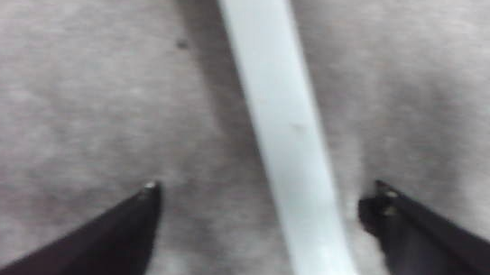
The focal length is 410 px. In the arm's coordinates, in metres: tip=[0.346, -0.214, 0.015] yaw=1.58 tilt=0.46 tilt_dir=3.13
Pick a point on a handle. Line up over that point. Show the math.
Handle: at (273, 96)
Going straight down, the gripper lands at: (266, 195)
Gap right in the image ≈ 0.002 m
Gap up in the image ≈ 0.031 m
Image right, in the arm's axes = (cos(yaw), sin(yaw)) = (cos(1.58), sin(1.58)) = (-0.009, 1.000)
Image up, in the arm's axes = (-sin(yaw), cos(yaw)) = (-1.000, -0.009)
Move = gap right × image right + gap up × image up = 0.002 × (-0.009, 1.000) + 0.031 × (-1.000, -0.009) = (-0.031, 0.002) m
New position = tip + move = (0.346, -0.214) + (-0.031, 0.002) = (0.315, -0.212) m
Length of the move = √((-0.031)² + 0.002²) = 0.031 m
Lined up already (within 0.02 m)? 0.031 ≥ 0.02, so no
